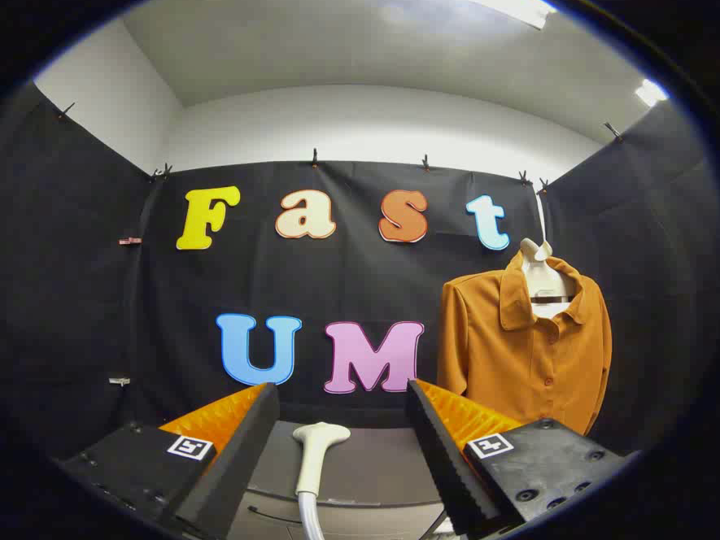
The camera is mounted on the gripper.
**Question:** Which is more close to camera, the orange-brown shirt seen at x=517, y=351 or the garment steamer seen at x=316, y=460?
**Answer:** garment steamer

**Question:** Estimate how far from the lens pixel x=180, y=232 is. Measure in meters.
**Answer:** 0.973

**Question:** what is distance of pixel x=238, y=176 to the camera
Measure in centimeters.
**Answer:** 107.7

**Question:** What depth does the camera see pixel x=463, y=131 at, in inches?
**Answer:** 51.4

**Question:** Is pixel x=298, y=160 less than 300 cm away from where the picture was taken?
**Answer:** yes

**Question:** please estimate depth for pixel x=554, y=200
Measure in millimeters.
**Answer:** 1050

